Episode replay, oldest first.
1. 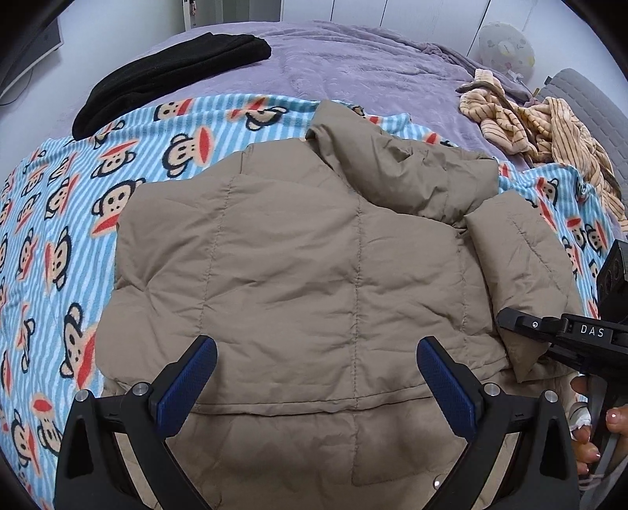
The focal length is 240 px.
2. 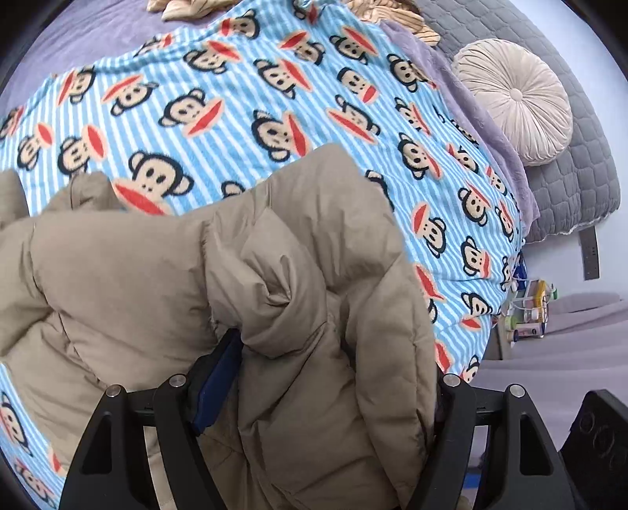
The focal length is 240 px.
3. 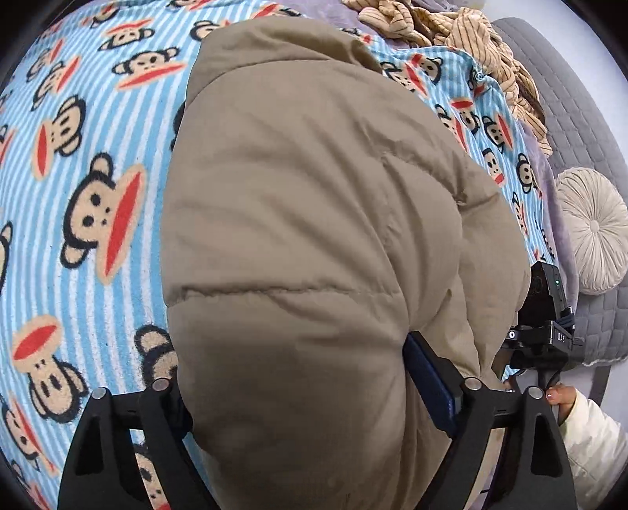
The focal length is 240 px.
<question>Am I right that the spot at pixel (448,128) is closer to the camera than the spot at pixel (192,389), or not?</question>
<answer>No</answer>
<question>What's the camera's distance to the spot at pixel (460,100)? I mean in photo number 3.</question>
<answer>29.7 cm</answer>
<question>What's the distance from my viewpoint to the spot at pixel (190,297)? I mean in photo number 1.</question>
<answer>14.0 cm</answer>
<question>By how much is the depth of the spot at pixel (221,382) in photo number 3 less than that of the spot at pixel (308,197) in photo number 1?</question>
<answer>11.5 cm</answer>
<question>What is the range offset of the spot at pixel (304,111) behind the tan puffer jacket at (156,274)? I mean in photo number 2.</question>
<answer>14.8 cm</answer>
